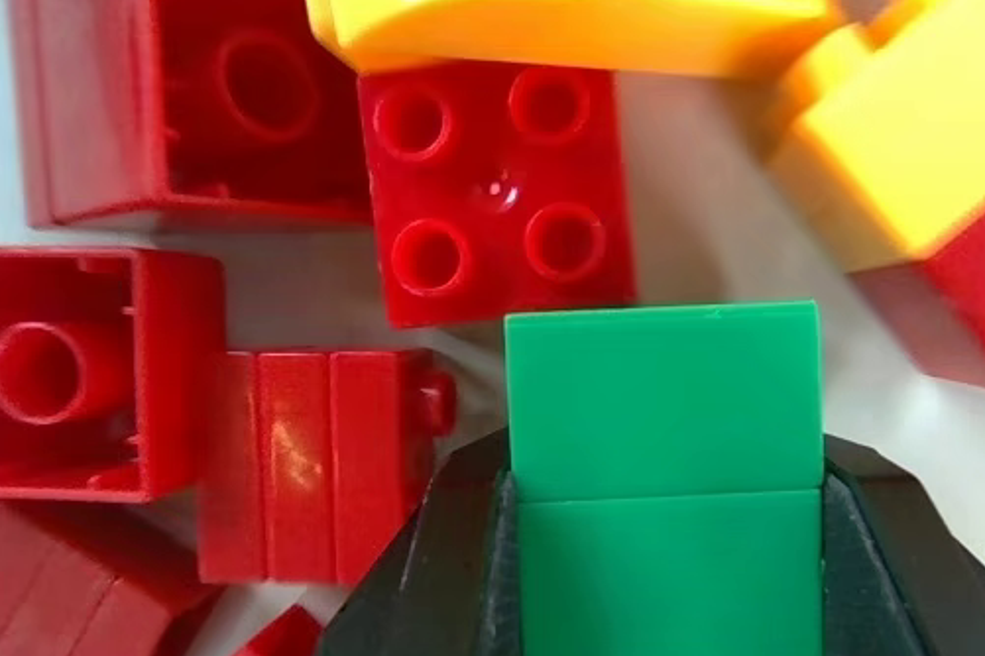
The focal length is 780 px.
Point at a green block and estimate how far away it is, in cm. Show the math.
Location: (645, 401)
Edges: (510, 408), (821, 394)
Size in the image = √((821 - 510)² + (408 - 394)²) = 311 px
True size ≈ 3.2 cm
Distance from the camera = focal length · true size / size in the image = 780 · 3.2 / 311 = 8.0 cm
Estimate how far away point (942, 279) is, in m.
0.084
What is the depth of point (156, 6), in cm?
7.8
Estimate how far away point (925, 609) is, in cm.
6.3
